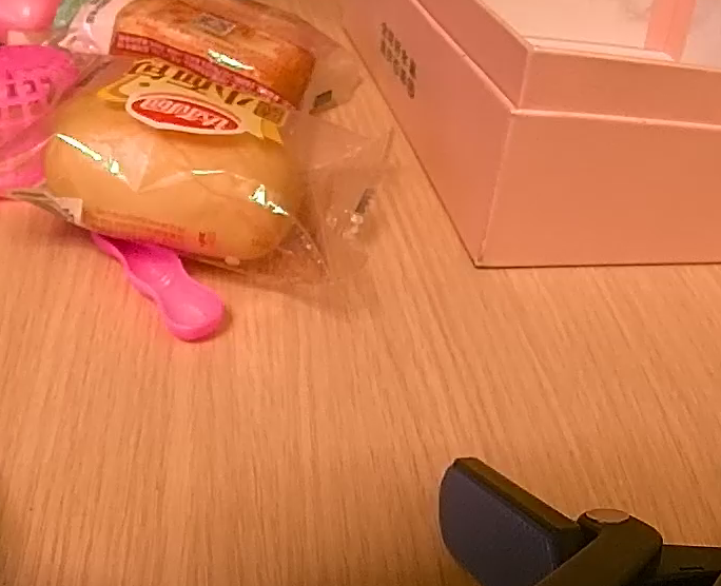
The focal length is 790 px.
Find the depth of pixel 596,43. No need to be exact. 40 cm
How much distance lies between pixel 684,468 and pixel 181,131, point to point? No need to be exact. 15 cm
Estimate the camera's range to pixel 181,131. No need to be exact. 19 cm
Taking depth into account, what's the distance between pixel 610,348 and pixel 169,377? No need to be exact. 12 cm
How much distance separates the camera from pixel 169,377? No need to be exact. 18 cm
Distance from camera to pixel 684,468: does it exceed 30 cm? nope
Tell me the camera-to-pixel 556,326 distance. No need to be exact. 21 cm
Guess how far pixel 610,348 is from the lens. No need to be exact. 21 cm
